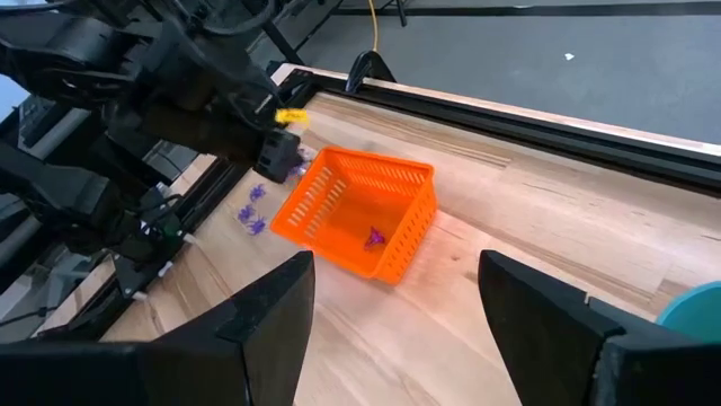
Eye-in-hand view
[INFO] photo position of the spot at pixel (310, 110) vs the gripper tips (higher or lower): higher
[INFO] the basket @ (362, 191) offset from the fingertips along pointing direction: 30 cm
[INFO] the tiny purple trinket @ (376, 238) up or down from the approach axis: down
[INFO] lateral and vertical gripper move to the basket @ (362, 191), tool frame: 2 cm to the left and 8 cm down
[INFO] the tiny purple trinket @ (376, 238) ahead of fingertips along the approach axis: 24 cm
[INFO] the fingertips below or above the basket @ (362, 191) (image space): below
